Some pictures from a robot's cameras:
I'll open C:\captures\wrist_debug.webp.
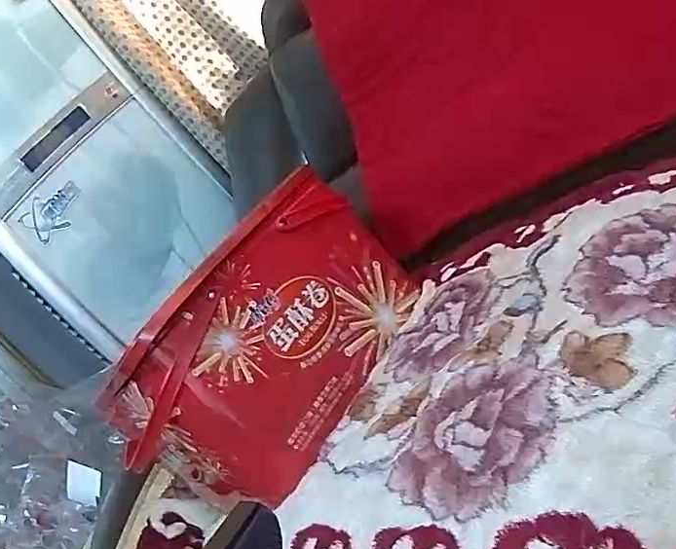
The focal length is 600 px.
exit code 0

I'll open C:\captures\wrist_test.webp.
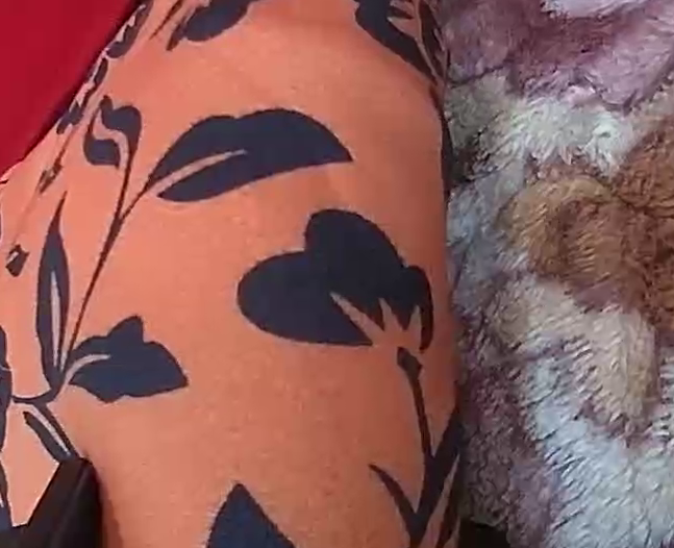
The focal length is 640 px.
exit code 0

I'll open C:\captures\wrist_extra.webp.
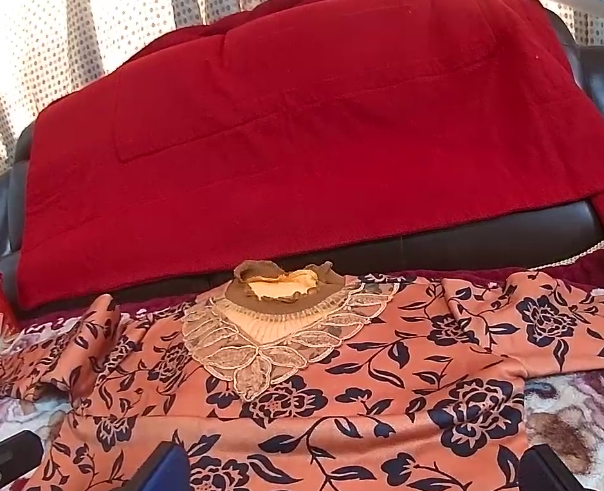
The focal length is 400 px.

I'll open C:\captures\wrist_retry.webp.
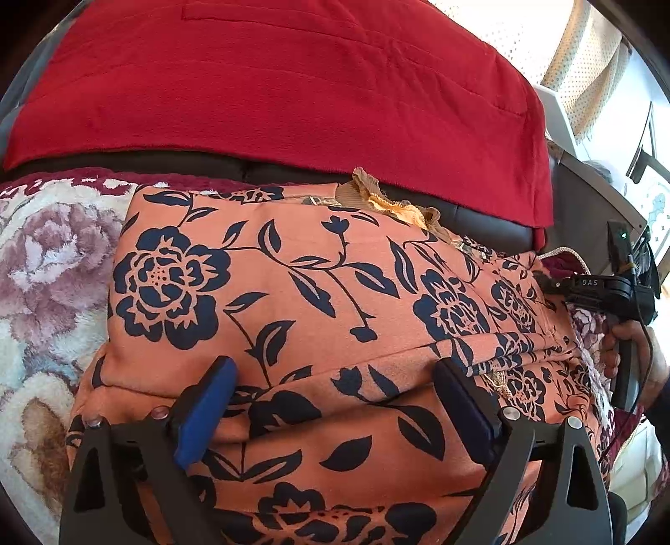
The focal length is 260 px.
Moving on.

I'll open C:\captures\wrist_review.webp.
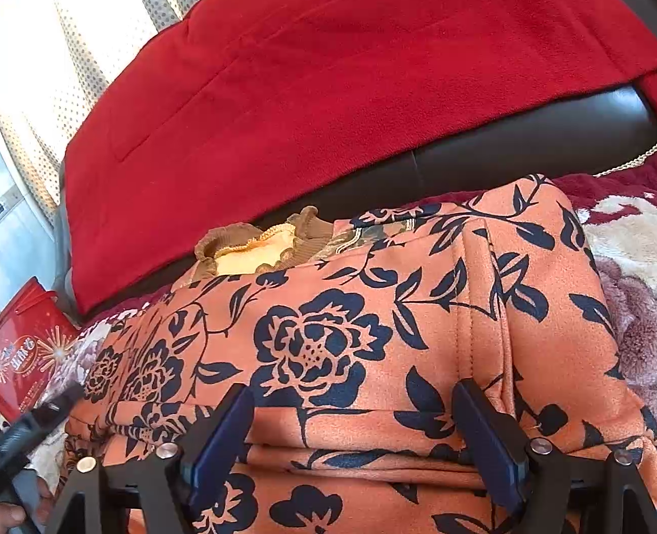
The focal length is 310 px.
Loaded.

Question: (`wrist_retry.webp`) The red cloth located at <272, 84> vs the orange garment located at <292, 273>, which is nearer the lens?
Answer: the orange garment

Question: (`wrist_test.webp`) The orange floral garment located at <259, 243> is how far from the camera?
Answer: 3.8 inches

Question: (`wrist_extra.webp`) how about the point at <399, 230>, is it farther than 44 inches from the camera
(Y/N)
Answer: N

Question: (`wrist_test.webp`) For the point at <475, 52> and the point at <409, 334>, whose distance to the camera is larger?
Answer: the point at <475, 52>

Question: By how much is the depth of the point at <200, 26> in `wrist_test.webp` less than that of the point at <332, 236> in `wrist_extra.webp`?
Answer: 18.8 inches

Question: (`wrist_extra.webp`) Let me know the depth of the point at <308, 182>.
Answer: 25.0 inches

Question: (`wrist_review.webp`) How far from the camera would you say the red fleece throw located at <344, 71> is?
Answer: 12.6 inches

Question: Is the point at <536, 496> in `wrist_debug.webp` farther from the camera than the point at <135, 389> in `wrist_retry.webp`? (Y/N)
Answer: Y

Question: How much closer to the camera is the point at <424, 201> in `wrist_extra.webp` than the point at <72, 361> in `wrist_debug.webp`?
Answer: 19.3 inches

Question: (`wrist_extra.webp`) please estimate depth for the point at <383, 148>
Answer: 24.1 inches

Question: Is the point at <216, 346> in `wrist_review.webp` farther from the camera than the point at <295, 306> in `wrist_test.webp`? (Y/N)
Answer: Y

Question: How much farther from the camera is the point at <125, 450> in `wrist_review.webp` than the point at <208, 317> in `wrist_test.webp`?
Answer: 2.3 inches

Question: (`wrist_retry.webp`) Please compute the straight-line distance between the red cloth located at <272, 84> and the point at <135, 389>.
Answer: 13.9 inches

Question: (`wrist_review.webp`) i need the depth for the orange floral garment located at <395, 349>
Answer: 4.8 inches

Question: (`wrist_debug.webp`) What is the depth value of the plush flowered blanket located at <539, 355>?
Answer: 15.3 inches

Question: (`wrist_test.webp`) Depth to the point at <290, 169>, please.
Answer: 4.0 inches

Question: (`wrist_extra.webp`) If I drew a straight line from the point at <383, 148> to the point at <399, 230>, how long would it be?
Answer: 5.6 inches

